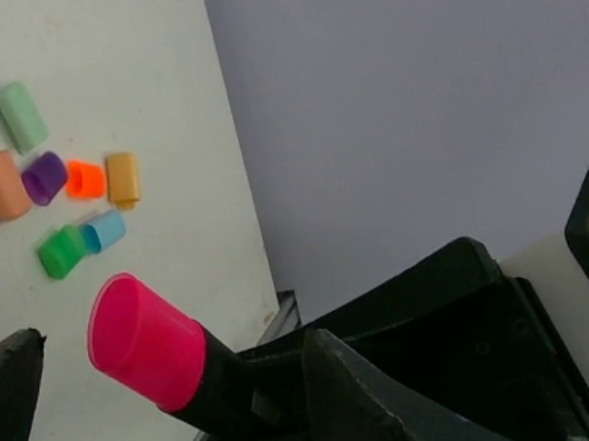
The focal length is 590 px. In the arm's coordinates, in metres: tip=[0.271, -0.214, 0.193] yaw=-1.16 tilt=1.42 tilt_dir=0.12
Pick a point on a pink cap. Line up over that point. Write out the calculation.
Pink cap: at (148, 346)
Going straight down, the gripper lands at: (146, 338)
Offset right in the image ≈ 0.001 m
Offset up in the image ≈ -0.003 m
Image right, in the arm's axes = (cos(yaw), sin(yaw)) = (cos(-1.16), sin(-1.16)) = (0.399, -0.917)
Image up, in the arm's axes = (-sin(yaw), cos(yaw)) = (0.917, 0.399)
Move = offset right · image right + offset up · image up = 0.001 · (0.399, -0.917) + (-0.003) · (0.917, 0.399) = (-0.002, -0.002) m
Goal = tip + move = (0.271, -0.214) + (-0.002, -0.002) = (0.269, -0.216) m
Length of the move = √((-0.002)² + (-0.002)²) = 0.003 m
Already lined up (within 0.02 m)? 0.003 < 0.02, so yes
